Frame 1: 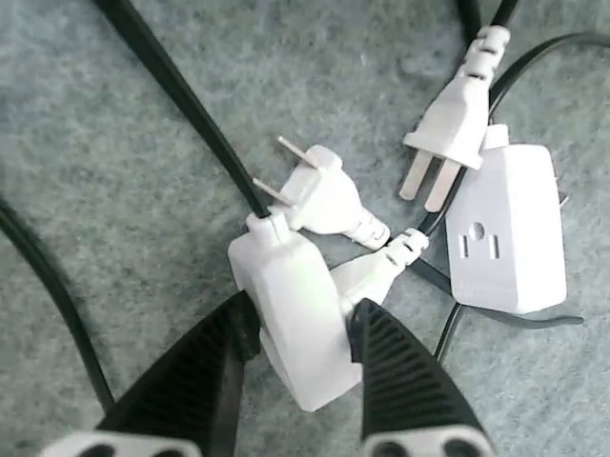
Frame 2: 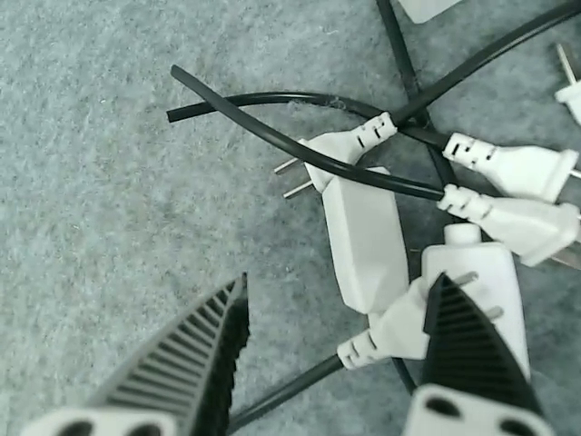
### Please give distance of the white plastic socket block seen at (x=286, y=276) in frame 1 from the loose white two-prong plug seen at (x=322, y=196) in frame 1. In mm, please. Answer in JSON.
{"result_mm": 28}

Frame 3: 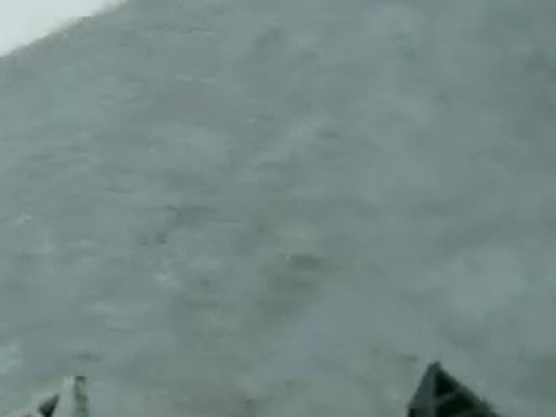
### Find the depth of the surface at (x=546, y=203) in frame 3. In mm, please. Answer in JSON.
{"result_mm": 299}

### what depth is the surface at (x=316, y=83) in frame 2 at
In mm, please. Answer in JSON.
{"result_mm": 170}

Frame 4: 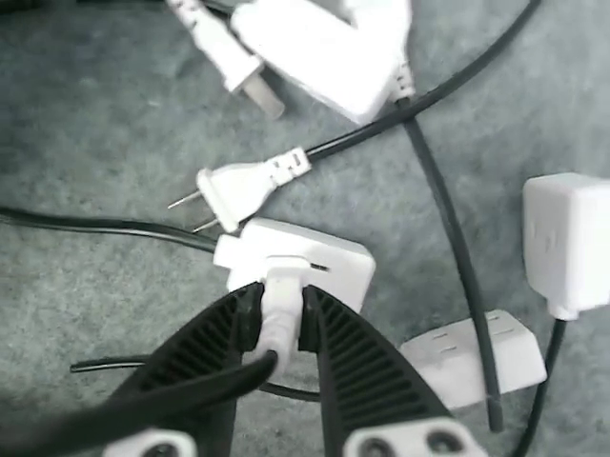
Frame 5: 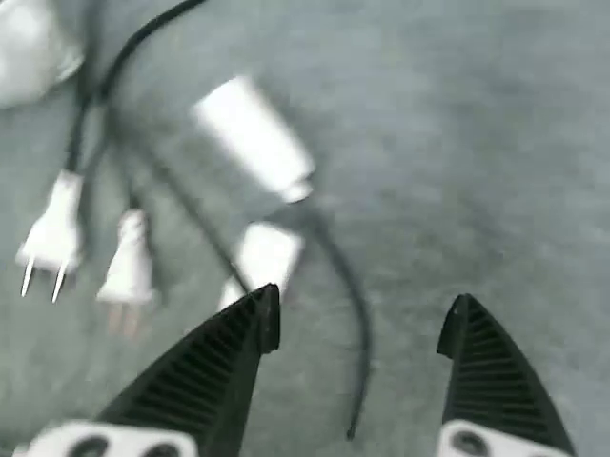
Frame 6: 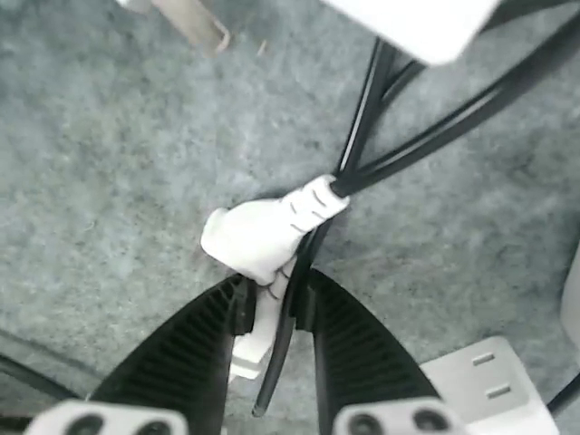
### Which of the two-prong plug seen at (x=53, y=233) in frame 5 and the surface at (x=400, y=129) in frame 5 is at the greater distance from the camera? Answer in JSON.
{"result": "surface at (x=400, y=129) in frame 5"}

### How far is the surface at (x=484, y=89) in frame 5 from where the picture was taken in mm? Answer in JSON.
{"result_mm": 217}

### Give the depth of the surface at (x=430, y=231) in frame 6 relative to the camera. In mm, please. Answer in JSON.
{"result_mm": 112}

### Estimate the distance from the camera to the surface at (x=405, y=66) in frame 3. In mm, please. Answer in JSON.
{"result_mm": 370}

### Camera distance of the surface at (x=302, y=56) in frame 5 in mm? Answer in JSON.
{"result_mm": 204}

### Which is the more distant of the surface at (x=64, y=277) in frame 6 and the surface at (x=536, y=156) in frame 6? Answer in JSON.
{"result": "surface at (x=64, y=277) in frame 6"}

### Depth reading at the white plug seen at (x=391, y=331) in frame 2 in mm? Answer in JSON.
{"result_mm": 126}

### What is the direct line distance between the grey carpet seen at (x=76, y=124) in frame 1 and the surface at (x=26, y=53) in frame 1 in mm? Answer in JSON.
{"result_mm": 19}

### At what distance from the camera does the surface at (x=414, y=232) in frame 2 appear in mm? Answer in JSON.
{"result_mm": 153}

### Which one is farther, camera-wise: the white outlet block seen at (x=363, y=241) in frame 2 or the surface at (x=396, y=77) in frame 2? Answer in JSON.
{"result": "surface at (x=396, y=77) in frame 2"}

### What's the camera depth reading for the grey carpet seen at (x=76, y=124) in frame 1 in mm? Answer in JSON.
{"result_mm": 113}

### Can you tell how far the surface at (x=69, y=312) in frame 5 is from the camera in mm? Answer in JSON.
{"result_mm": 197}

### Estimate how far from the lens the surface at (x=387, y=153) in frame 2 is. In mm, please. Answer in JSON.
{"result_mm": 158}

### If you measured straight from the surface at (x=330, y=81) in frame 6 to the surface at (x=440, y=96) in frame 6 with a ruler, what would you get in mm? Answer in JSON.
{"result_mm": 26}

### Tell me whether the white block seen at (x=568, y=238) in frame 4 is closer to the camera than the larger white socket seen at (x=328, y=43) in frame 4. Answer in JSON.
{"result": false}

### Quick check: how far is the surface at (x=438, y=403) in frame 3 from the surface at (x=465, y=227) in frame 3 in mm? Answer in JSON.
{"result_mm": 189}

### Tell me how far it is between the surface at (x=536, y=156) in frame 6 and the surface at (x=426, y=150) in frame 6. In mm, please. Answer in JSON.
{"result_mm": 27}

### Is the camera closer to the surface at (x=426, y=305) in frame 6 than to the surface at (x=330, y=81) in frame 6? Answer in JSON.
{"result": false}

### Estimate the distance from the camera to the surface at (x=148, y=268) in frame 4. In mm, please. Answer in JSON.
{"result_mm": 172}

